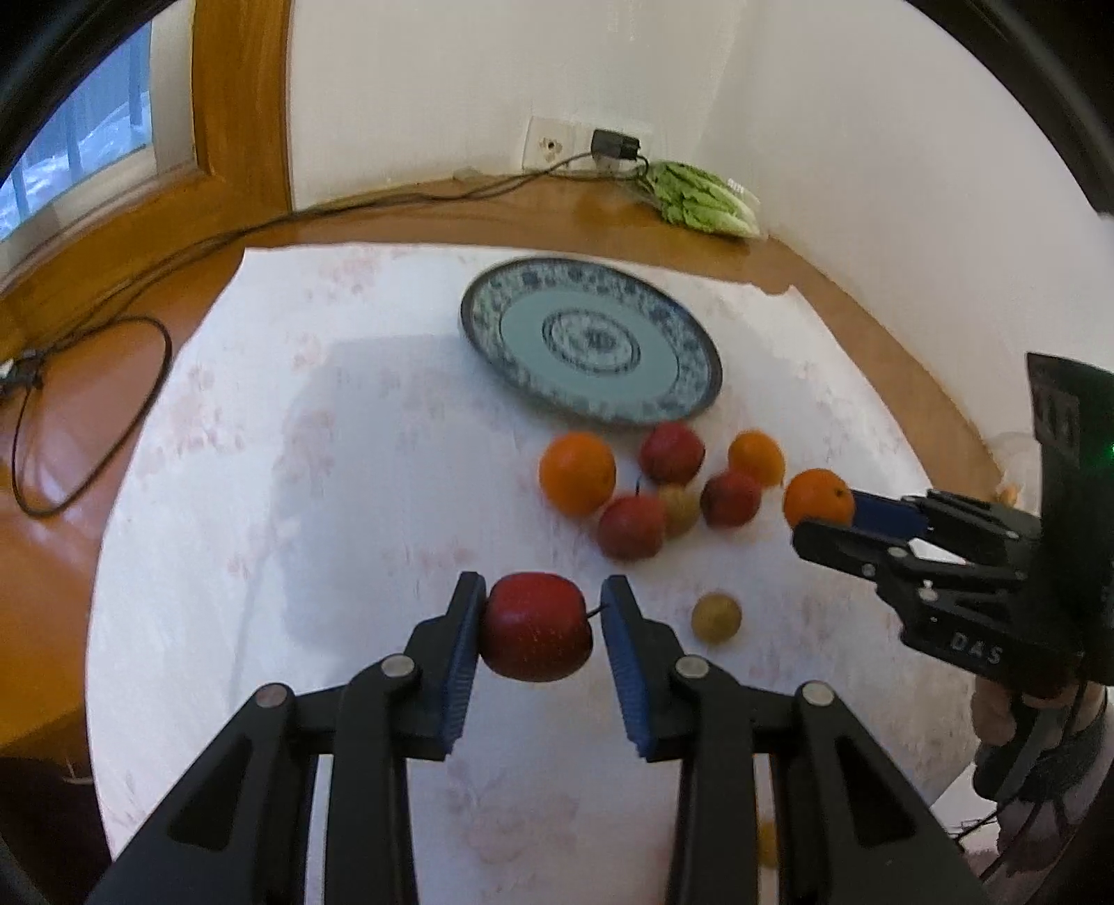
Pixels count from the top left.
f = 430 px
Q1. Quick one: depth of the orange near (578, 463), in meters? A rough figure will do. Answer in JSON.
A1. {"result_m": 0.18}

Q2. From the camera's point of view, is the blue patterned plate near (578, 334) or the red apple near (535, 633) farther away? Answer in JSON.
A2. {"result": "blue patterned plate"}

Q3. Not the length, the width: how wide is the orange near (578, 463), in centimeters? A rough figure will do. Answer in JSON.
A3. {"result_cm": 4}

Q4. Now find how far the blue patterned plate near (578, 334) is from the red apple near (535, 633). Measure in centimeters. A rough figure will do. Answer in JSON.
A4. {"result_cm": 22}

